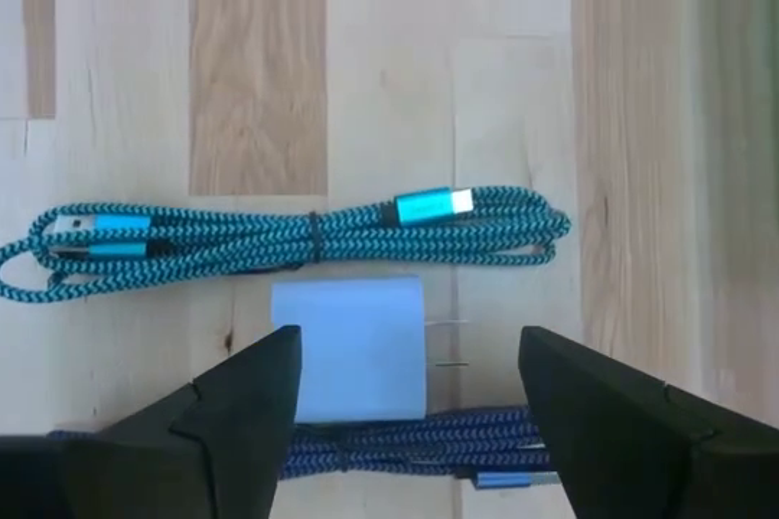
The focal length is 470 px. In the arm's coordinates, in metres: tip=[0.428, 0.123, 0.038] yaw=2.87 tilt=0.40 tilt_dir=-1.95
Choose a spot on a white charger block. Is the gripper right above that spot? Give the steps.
White charger block: pixel (344, 346)
Going straight down, the gripper lands at: (401, 331)
Gap right in the picture ≈ -0.017 m
Gap up in the picture ≈ -0.004 m
Picture right, in the arm's axes = (cos(yaw), sin(yaw)) = (cos(2.87), sin(2.87)) = (-0.963, 0.268)
Picture up, in the arm's axes = (-sin(yaw), cos(yaw)) = (-0.268, -0.963)
Move = gap right · picture right + gap up · picture up = -0.017 · (-0.963, 0.268) + (-0.004) · (-0.268, -0.963) = (0.017, -0.001) m
Target = tip + move = (0.428, 0.123) + (0.017, -0.001) = (0.445, 0.122) m
Length of the move = √(0.017² + (-0.001)²) = 0.017 m
Lined up (within 0.02 m)? 0.017 < 0.02, so yes
